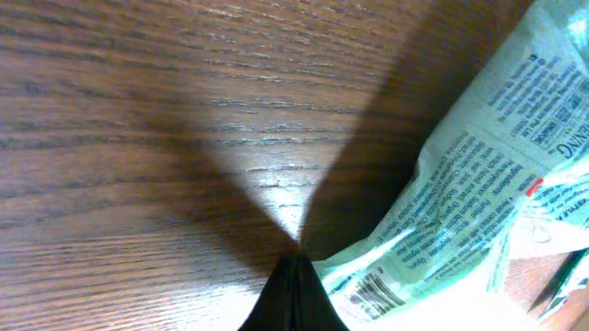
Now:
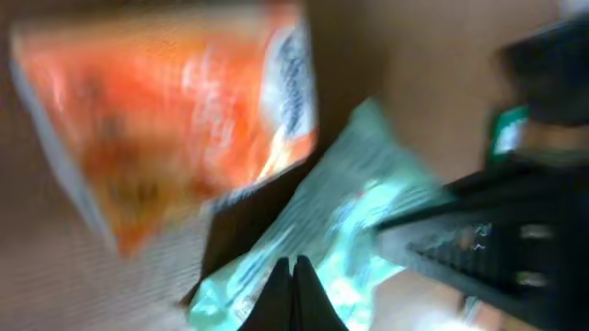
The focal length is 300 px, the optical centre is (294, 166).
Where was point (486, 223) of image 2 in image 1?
out of view
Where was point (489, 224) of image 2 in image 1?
out of view
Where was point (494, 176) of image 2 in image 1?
moved
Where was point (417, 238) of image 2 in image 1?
out of view
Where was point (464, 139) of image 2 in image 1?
out of view
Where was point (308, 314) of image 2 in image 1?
on the gripper
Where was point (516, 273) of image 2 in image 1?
out of view
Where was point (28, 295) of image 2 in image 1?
out of view
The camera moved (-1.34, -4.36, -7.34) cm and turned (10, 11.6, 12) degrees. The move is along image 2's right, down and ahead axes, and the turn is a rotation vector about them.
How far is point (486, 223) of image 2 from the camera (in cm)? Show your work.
In image 1: out of view, so can't triangulate
Depth by eye ≈ 12.9 cm
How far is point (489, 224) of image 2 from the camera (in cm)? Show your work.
In image 1: out of view, so can't triangulate
Depth by eye ≈ 12.9 cm
